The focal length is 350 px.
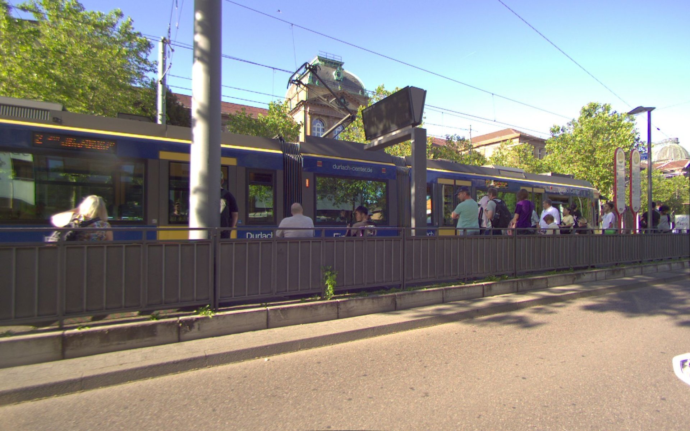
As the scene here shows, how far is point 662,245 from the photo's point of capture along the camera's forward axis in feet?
35.9

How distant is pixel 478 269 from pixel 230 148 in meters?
5.72

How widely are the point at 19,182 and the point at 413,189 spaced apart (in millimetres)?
8719

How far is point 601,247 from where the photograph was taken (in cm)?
890

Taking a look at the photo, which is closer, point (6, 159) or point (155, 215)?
point (155, 215)

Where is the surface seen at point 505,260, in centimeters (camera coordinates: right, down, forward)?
(311, 81, 698)

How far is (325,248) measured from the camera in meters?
4.95

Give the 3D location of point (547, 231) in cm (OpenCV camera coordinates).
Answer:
(434, 28, 768)

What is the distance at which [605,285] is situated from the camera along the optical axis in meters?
7.72

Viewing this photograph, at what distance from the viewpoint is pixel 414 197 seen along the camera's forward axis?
6359 mm

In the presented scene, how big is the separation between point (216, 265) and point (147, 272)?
2.31 ft

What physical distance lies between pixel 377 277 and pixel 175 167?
670 cm

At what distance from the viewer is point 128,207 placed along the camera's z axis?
268 inches

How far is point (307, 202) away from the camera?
8786 millimetres

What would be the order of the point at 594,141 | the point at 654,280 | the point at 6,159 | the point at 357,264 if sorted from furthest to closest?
the point at 594,141 → the point at 654,280 → the point at 6,159 → the point at 357,264

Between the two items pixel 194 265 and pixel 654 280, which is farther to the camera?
pixel 654 280

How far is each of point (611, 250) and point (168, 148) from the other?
11.0 m

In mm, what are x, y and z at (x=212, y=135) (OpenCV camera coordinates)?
(-1657, -969, 4348)

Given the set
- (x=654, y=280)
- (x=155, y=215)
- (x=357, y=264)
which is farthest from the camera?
(x=654, y=280)

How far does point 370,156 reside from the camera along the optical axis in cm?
1006

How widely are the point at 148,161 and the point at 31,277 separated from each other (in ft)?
13.7

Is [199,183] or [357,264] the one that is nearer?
[199,183]

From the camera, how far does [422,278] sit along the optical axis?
5848 millimetres
